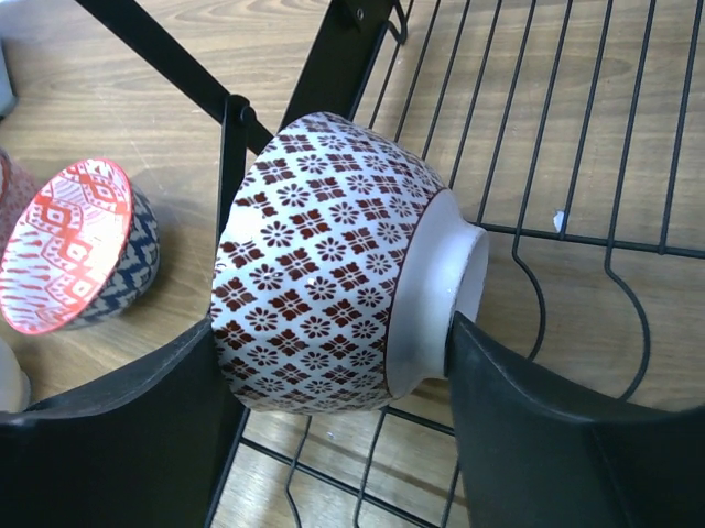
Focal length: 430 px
Let me know the depth of the spot at column 288, row 172. (in centimetres) Leave out the unit.
Answer:
11.5
What distance separates the spot at column 191, row 105 from the camera (centimetres)? Leave out the unit.
Answer:
35.0
Is the spot at column 427, row 143 out past 57 centimeters from the camera? True or false?
Answer:
False.
which one is more distant the spot at column 165, row 44 or the spot at column 617, row 231
Answer:
spot at column 617, row 231
Does the gap between the lens and the spot at column 427, row 399 exceed 10 centimeters? True or false?
Answer:
True.
Where along the depth axis is the spot at column 101, row 286, counting from the camera (centimetres)? Leave out the unit.
Answer:
23.8
What's the 3D distance the spot at column 101, row 286 to the spot at column 191, row 105 (centimetres)? Leave out the unit.
Answer:
18.2
